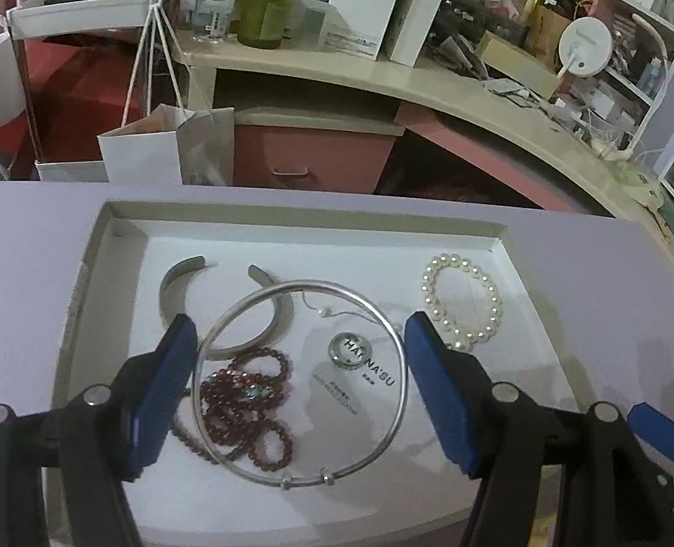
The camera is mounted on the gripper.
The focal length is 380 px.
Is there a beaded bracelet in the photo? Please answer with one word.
Yes
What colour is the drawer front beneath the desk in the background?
Reddish pink
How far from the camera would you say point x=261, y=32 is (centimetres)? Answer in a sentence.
It's about 45.7 centimetres away.
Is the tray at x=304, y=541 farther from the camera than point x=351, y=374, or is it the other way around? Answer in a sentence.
It would be point x=351, y=374.
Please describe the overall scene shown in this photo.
A gripper with dark and blue fingers holds a thin metal ring-shaped bangle above a shallow, light-coloured box containing several pieces of jewellery. The box rests on a pale surface. Behind it are a curved desk crowded with assorted items and a white paper bag.
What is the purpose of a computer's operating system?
An operating system manages a computer's hardware and allows other programs to run on it.
